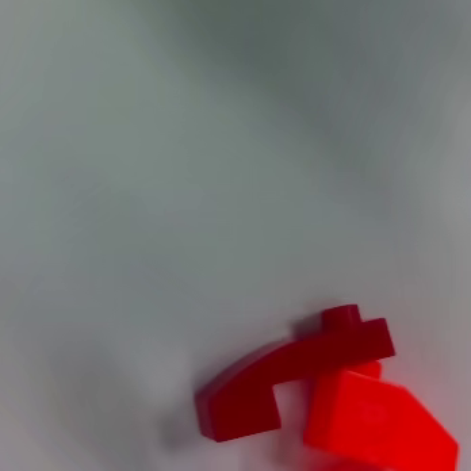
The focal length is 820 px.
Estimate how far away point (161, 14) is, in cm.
21.7
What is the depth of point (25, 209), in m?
0.200
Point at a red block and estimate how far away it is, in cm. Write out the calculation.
Location: (236, 406)
Edges: (200, 430), (378, 319)
Size in pixels = √((378 − 200)² + (430 − 319)²) = 210 px
Physical size ≈ 4.9 cm
Distance = focal length × physical size / size in pixels = 820 × 4.9 / 210 = 19.1 cm
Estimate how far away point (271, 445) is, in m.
0.196
